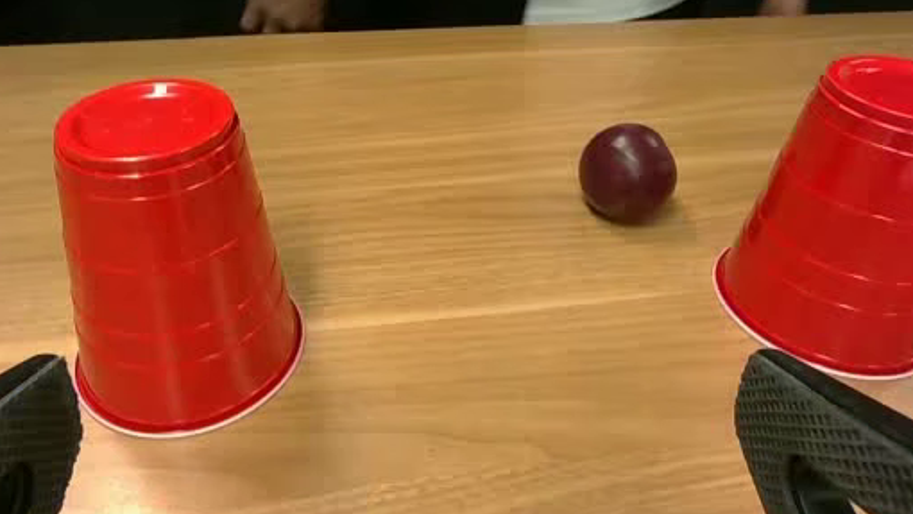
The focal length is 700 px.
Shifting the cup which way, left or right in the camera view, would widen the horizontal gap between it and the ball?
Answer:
left
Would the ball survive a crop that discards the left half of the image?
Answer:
yes
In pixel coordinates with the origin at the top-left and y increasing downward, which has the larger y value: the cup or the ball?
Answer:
the cup
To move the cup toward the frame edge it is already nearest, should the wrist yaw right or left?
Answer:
right
